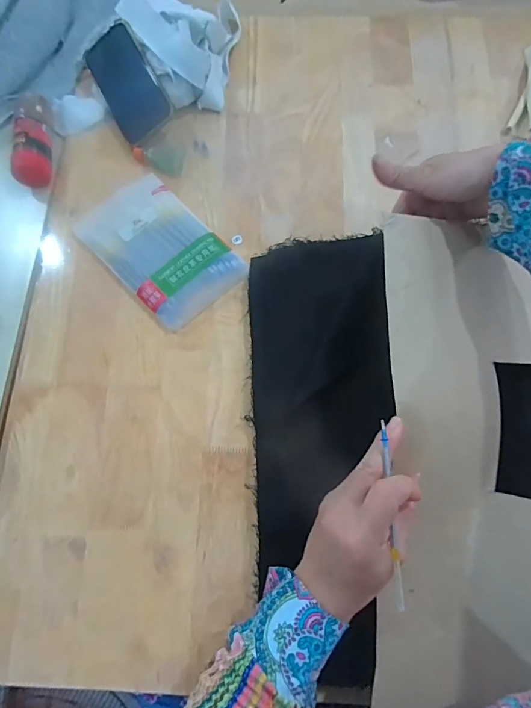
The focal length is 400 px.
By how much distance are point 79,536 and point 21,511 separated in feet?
0.205

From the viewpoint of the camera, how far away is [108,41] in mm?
493

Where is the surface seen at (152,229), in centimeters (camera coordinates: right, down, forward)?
(-12.9, -14.2, 45.1)

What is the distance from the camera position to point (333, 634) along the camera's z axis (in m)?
0.279

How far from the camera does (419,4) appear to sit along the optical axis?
0.566 metres

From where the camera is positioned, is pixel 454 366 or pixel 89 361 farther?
pixel 89 361

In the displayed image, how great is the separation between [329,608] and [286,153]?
0.479m

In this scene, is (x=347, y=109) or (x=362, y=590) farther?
(x=347, y=109)

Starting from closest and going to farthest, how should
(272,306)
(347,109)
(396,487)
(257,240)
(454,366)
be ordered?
(396,487) → (454,366) → (272,306) → (257,240) → (347,109)

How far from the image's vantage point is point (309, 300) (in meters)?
0.406

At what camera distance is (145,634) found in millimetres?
354

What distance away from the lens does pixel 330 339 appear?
38.8cm

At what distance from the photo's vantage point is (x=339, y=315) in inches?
15.39

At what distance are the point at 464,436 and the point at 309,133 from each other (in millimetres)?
402

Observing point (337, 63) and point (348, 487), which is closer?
point (348, 487)

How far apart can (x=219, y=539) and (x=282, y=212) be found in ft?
1.181

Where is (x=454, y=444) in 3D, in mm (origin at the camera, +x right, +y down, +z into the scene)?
(152, 73, 319)

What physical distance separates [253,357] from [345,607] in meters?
0.229

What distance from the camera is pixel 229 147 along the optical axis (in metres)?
0.497

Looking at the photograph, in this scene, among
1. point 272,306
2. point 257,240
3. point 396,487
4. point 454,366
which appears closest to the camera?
point 396,487

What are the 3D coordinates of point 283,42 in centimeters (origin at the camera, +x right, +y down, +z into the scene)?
(2.4, -42.6, 54.2)

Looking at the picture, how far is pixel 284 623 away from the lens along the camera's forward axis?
0.285 meters

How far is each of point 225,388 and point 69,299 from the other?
20.4cm
